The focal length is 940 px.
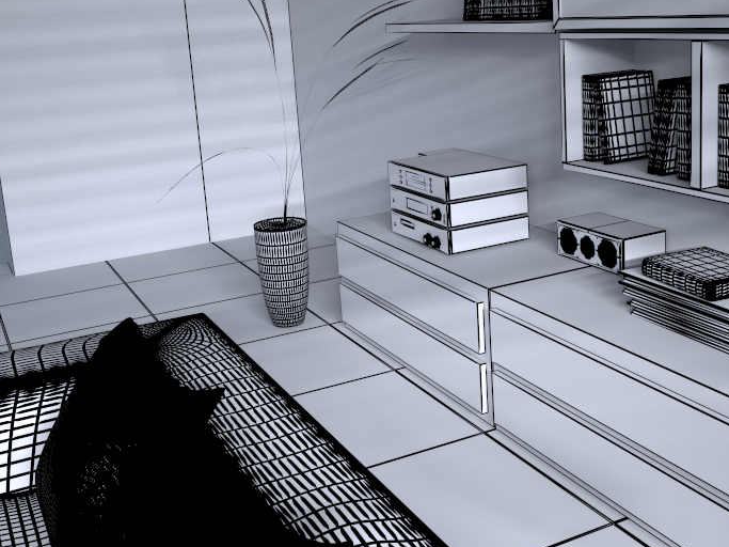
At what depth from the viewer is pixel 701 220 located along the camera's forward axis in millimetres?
2722

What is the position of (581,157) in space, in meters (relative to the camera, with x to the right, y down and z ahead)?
(0.66, -0.35, 2.82)

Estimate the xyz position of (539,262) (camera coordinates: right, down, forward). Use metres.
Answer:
(0.57, -0.04, 3.05)

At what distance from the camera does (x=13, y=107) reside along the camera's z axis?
4.87 meters

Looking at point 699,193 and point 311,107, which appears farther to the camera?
point 311,107

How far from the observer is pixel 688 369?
2.15 meters

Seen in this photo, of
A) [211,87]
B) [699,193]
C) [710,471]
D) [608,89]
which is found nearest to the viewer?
[710,471]

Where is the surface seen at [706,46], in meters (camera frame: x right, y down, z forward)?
(0.83, -0.55, 2.23)

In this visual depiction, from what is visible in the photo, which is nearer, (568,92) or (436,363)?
(568,92)

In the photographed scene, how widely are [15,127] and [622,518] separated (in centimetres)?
376

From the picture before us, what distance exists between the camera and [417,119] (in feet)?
13.7

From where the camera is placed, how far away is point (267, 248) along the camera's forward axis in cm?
382

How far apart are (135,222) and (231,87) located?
93 centimetres

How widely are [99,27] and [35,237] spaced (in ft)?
3.84

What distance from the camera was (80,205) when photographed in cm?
513

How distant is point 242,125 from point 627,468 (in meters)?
3.61

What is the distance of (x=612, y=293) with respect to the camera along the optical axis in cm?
270

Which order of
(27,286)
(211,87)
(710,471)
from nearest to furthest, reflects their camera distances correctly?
(710,471)
(27,286)
(211,87)

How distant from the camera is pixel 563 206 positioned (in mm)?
3325

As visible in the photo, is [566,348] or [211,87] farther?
[211,87]

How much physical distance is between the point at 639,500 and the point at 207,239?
11.9 ft

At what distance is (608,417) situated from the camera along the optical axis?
2360 millimetres

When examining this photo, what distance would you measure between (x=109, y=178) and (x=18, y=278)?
70 centimetres
